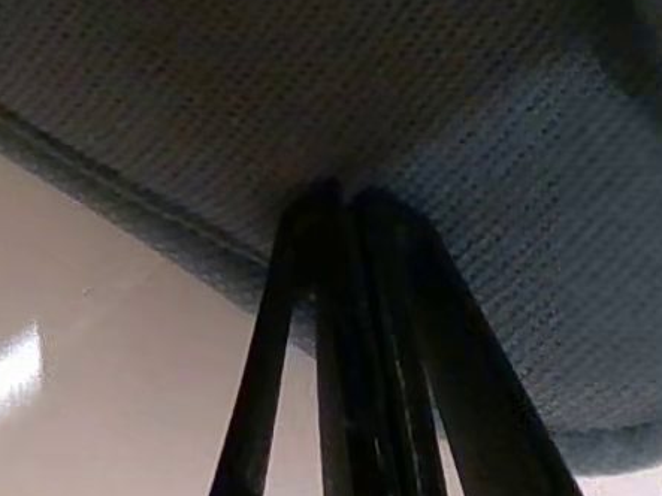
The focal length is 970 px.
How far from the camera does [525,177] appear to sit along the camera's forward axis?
0.166 meters

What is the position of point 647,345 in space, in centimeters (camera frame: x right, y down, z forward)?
(6.0, 1.8, 18.4)

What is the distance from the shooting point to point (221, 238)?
161mm

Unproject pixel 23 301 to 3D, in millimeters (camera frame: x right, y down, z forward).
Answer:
(-49, 8, 151)

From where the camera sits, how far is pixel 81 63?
5.27 inches

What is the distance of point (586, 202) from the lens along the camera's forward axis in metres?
0.170

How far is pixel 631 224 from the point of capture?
173mm

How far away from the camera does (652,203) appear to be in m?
0.172

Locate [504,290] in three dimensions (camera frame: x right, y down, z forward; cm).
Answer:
(3.1, 0.7, 17.4)

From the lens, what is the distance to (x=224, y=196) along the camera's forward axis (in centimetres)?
15.9

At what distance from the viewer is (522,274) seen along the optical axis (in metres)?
0.173

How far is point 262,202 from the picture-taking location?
0.160 m
